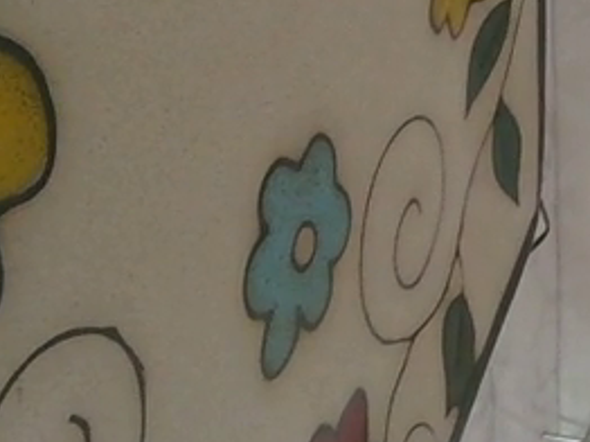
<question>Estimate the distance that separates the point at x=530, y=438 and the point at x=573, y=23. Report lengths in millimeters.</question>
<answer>221 millimeters</answer>
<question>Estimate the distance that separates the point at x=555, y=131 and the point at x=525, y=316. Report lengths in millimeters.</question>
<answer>86 millimeters</answer>
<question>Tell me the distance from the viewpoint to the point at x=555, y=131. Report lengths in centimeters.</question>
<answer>37.5 centimeters</answer>
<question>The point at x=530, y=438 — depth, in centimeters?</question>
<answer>45.4 centimeters</answer>
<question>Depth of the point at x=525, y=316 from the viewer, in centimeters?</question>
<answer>40.1 centimeters</answer>
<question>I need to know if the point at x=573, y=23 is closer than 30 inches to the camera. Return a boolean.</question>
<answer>true</answer>
